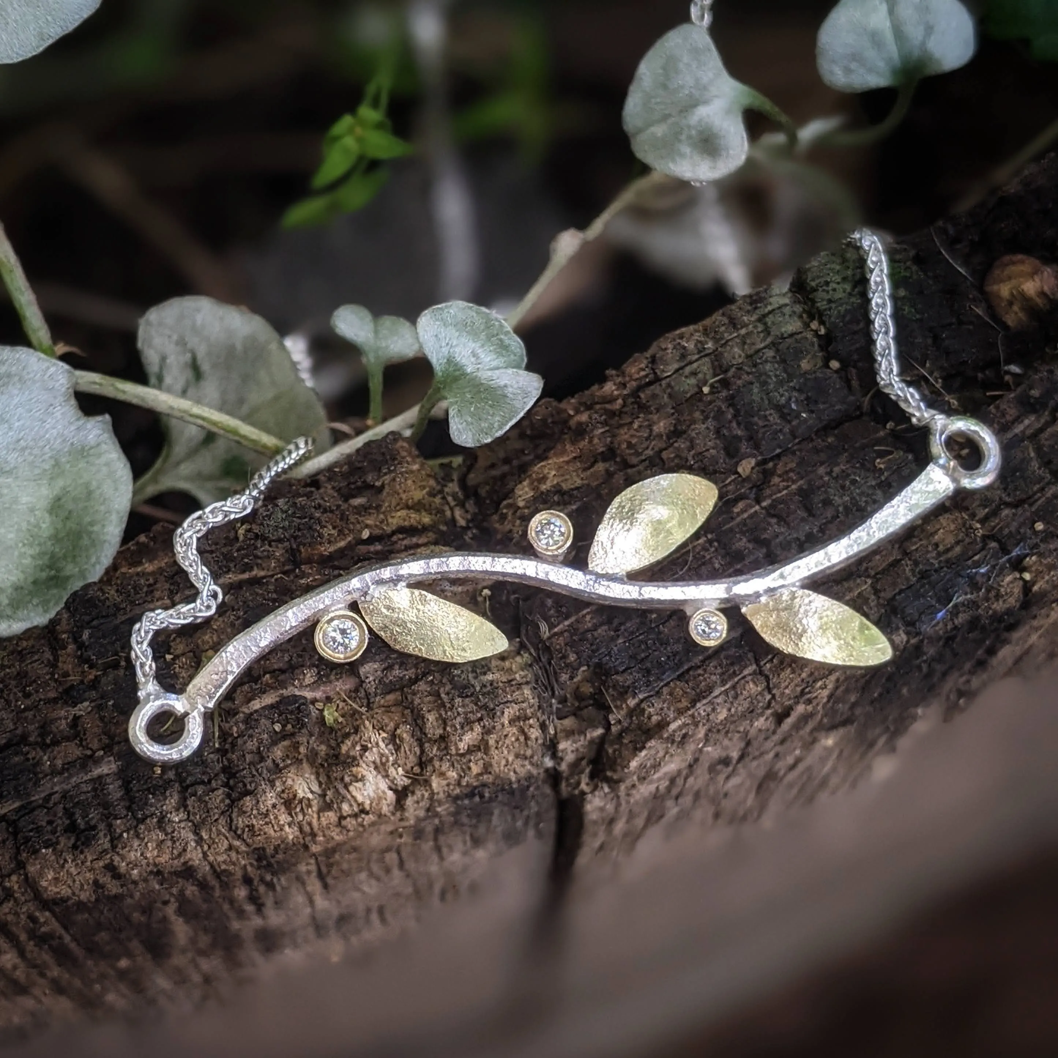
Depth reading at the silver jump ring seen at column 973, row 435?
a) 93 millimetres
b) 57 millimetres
a)
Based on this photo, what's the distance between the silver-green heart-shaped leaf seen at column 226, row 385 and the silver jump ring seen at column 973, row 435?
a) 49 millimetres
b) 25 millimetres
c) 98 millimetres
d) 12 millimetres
a)
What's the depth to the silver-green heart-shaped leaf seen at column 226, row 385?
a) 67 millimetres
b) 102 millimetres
b)
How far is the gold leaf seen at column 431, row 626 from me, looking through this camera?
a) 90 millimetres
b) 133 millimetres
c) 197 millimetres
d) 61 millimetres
a)
